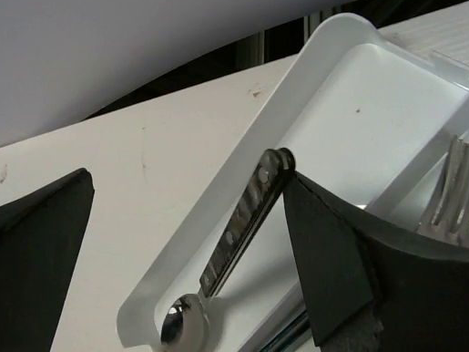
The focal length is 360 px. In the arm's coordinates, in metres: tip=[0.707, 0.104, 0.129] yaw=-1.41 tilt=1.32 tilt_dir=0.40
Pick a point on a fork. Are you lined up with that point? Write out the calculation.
Fork: pixel (458, 215)
Spot straight below the gripper: (304, 206)
Gap right in the picture ≈ 0.079 m
Gap up in the picture ≈ -0.014 m
Picture right, in the arm's axes = (cos(yaw), sin(yaw)) = (cos(-1.41), sin(-1.41)) = (0.160, -0.987)
Picture up, in the arm's axes = (-sin(yaw), cos(yaw)) = (0.987, 0.160)
Move = gap right × picture right + gap up × picture up = 0.079 × (0.160, -0.987) + (-0.014) × (0.987, 0.160) = (-0.001, -0.080) m
New position = tip + move = (0.707, 0.104) + (-0.001, -0.080) = (0.706, 0.024) m
Length of the move = √((-0.001)² + (-0.080)²) = 0.080 m
Lined up (within 0.02 m)? 0.080 ≥ 0.02, so no
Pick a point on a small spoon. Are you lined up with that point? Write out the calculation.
Small spoon: pixel (185, 328)
Spot straight below the gripper: (304, 206)
Gap right in the picture ≈ -0.085 m
Gap up in the picture ≈ -0.075 m
Picture right, in the arm's axes = (cos(yaw), sin(yaw)) = (cos(-1.41), sin(-1.41)) = (0.160, -0.987)
Picture up, in the arm's axes = (-sin(yaw), cos(yaw)) = (0.987, 0.160)
Move = gap right × picture right + gap up × picture up = -0.085 × (0.160, -0.987) + (-0.075) × (0.987, 0.160) = (-0.088, 0.072) m
New position = tip + move = (0.707, 0.104) + (-0.088, 0.072) = (0.619, 0.176) m
Length of the move = √((-0.088)² + 0.072²) = 0.114 m
Lined up (within 0.02 m)? 0.114 ≥ 0.02, so no
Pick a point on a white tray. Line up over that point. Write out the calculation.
White tray: pixel (361, 109)
Spot straight below the gripper: (304, 206)
Gap right in the picture ≈ 0.042 m
Gap up in the picture ≈ 0.051 m
Picture right, in the arm's axes = (cos(yaw), sin(yaw)) = (cos(-1.41), sin(-1.41)) = (0.160, -0.987)
Picture up, in the arm's axes = (-sin(yaw), cos(yaw)) = (0.987, 0.160)
Move = gap right × picture right + gap up × picture up = 0.042 × (0.160, -0.987) + 0.051 × (0.987, 0.160) = (0.057, -0.033) m
New position = tip + move = (0.707, 0.104) + (0.057, -0.033) = (0.764, 0.071) m
Length of the move = √(0.057² + (-0.033)²) = 0.066 m
Lined up before the move (within 0.02 m)? 0.066 ≥ 0.02, so no
